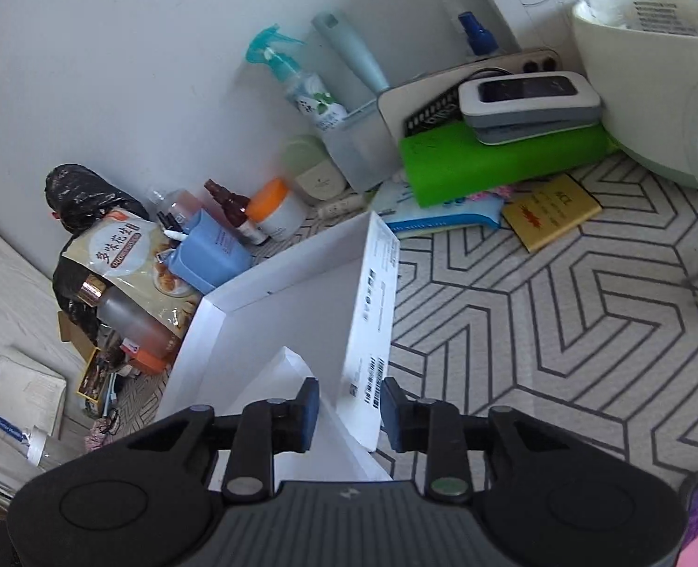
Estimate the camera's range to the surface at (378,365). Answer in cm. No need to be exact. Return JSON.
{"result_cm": 22}
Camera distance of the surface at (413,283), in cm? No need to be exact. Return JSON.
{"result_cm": 26}
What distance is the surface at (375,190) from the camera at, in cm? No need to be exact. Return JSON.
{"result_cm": 33}
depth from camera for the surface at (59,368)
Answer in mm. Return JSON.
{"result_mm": 848}
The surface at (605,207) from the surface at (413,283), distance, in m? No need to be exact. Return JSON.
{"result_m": 0.15}
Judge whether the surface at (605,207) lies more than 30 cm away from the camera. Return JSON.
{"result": false}
